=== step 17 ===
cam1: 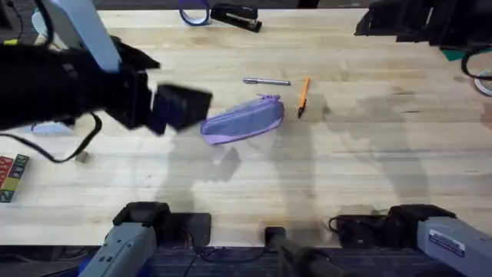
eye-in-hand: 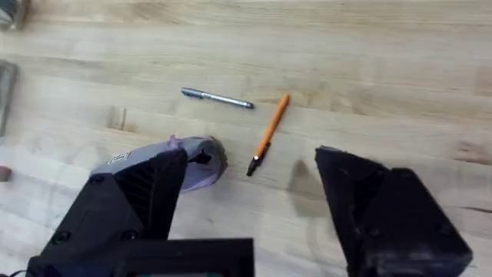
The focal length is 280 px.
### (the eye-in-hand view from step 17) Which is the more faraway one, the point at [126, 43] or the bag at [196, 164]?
the point at [126, 43]

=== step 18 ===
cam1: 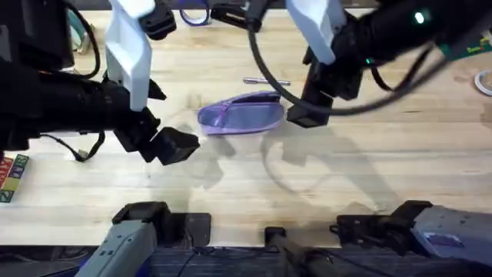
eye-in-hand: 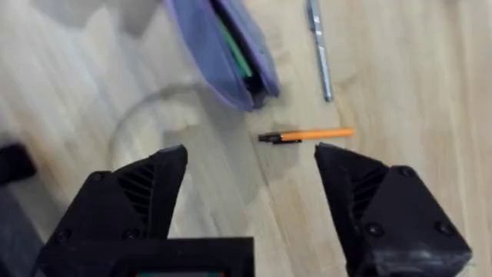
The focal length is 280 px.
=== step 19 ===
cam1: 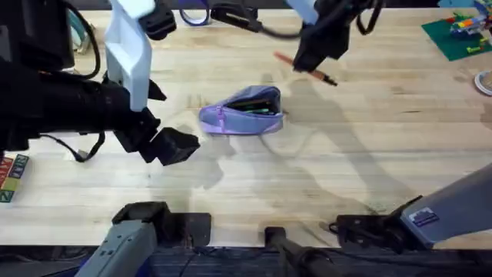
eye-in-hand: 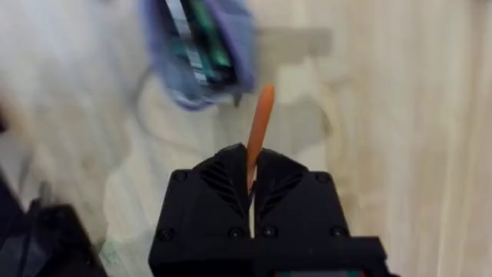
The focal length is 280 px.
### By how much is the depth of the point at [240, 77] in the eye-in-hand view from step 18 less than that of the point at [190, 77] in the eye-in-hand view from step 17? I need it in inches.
9 inches

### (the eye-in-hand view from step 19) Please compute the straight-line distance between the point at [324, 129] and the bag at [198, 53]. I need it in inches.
8 inches

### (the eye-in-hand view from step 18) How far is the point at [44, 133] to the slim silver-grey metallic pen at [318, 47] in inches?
15 inches

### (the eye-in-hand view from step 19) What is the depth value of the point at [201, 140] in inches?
15 inches

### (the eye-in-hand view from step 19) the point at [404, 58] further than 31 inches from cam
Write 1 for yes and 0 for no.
0

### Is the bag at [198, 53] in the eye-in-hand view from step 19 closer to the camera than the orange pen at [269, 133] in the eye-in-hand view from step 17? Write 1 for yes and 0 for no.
1

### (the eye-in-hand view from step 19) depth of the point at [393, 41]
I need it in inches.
14 inches

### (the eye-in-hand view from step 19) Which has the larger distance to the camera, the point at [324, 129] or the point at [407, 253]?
the point at [407, 253]

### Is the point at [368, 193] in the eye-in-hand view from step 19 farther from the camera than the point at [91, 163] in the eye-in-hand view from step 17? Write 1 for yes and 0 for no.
0

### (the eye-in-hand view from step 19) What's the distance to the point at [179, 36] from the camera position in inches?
12 inches

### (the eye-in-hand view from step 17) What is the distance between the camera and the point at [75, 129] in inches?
24 inches

